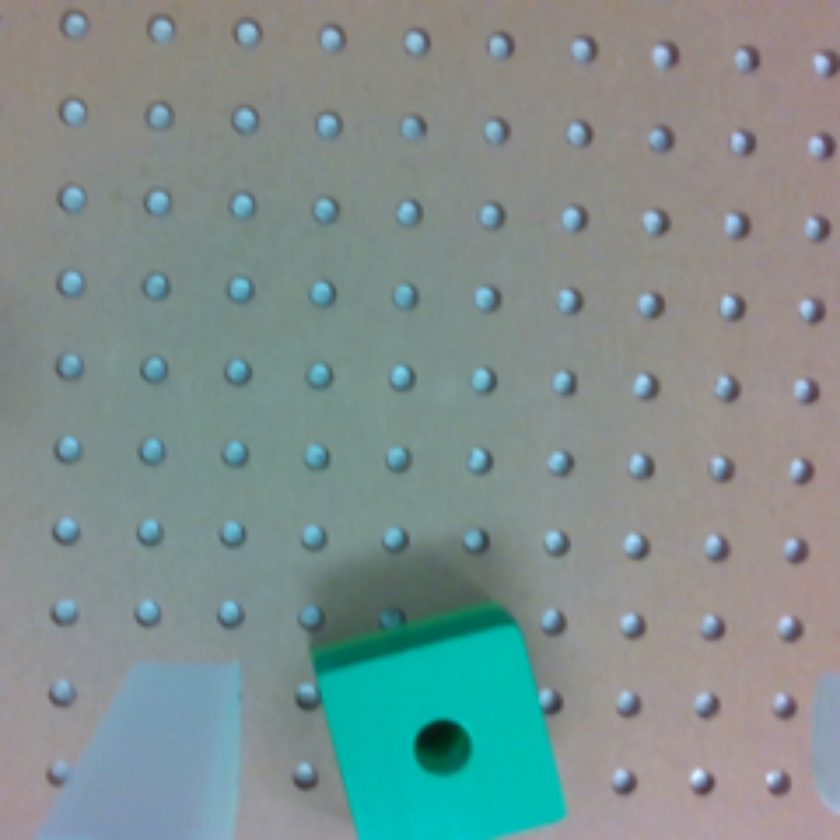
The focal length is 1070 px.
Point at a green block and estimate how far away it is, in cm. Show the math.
Location: (432, 705)
Edges: (337, 758), (538, 708)
Span in pixels = √((538 − 337)² + (758 − 708)²) = 207 px
Real span ≈ 5.9 cm
Distance from the camera = focal length × real span ÷ span in pixels = 1070 × 5.9 ÷ 207 = 30.5 cm
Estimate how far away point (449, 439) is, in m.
0.332
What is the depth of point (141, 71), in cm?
32.0
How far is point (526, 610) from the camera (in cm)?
33.8
